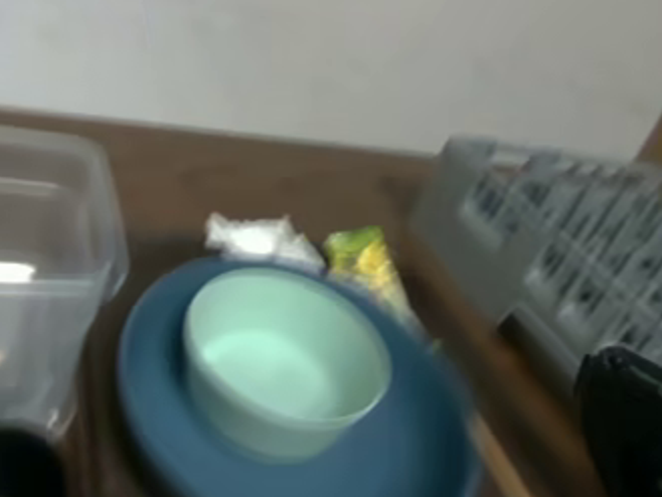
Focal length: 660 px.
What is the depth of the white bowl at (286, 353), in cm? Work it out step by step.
True size: about 11.8 cm
Opposite edges: (212, 279), (340, 432)
Apparent size = sqrt((340 - 212)^2 + (432 - 279)^2) = 199 px
Distance from the camera = focal length * true size / apparent size = 660 * 11.8 / 199 = 39.1 cm
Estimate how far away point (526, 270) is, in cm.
53.2
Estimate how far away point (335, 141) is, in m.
0.79
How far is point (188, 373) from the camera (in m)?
0.35
